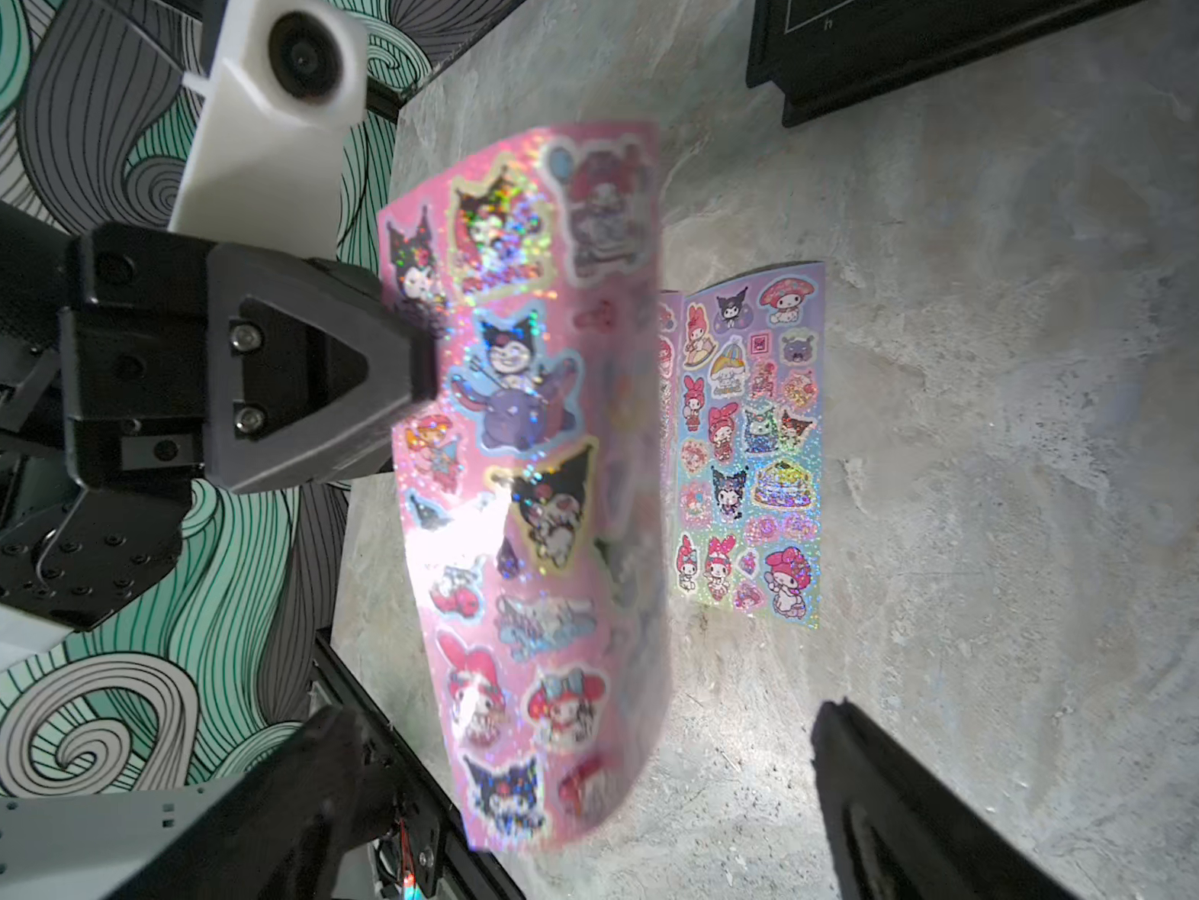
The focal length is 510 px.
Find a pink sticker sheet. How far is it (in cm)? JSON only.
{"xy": [519, 246], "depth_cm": 10.2}
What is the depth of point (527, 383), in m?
0.106
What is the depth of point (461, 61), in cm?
54.5
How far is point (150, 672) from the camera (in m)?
0.642
